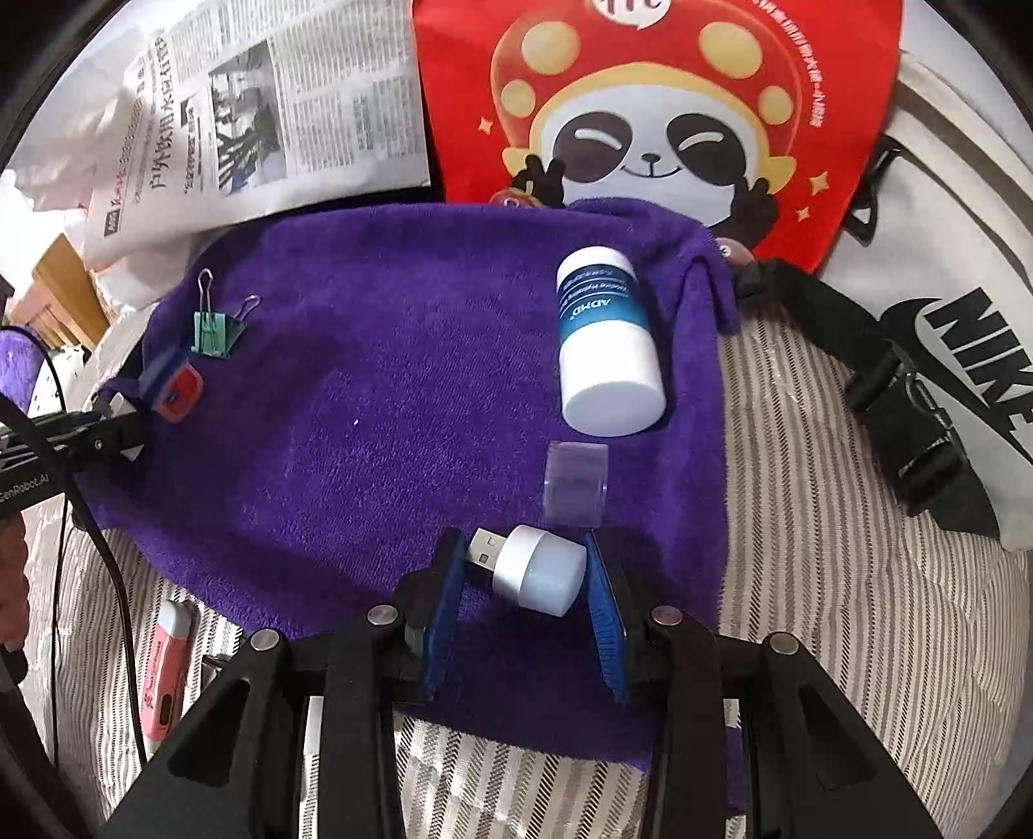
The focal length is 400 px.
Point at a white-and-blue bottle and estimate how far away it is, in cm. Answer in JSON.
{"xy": [605, 343], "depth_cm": 12.8}
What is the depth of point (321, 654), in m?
0.067
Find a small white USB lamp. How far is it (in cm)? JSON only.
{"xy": [533, 566], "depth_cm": 10.4}
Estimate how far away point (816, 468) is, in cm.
14.2
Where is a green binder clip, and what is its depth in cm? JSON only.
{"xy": [217, 330], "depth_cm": 17.8}
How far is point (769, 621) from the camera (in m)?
0.114
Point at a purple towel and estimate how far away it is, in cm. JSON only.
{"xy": [399, 402], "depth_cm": 16.1}
